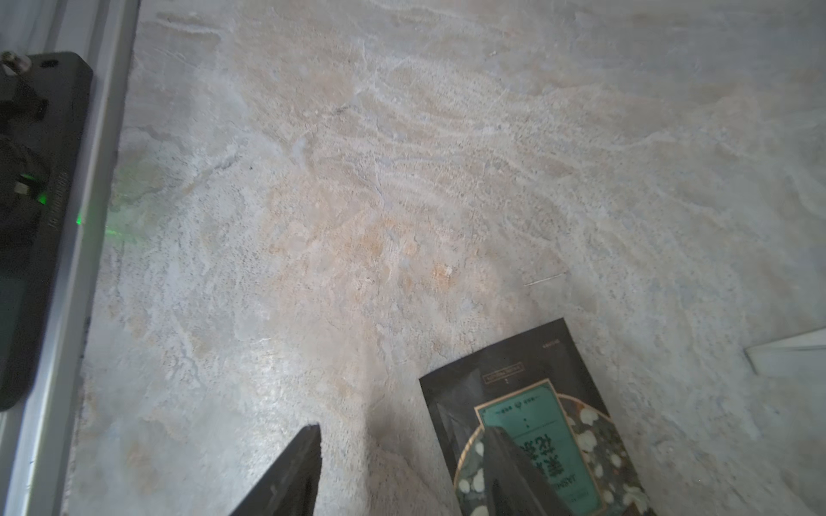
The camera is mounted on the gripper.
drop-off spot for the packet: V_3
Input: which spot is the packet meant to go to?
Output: V_3
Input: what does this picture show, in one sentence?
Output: a gripper's view of a marbled surface with a dark, teal-labelled packet on it, a metal rail and black device on the left, and a pale object at the right edge.
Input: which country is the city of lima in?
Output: lima is in peru.
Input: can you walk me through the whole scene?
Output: a mottled grey and beige stone-look surface fills most of the view, with a dark flat packet with a teal label lying near the bottom. a silver metal rail and a black device with a bit of green light run along the left edge, and part of a pale object pokes in from the right. two dark gripper fingertips show at the bottom.
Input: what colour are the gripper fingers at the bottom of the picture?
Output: black
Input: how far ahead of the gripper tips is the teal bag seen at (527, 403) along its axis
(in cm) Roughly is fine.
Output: I'd say 3 cm.
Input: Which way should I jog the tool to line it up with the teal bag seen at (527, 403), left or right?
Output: Hmm, right.
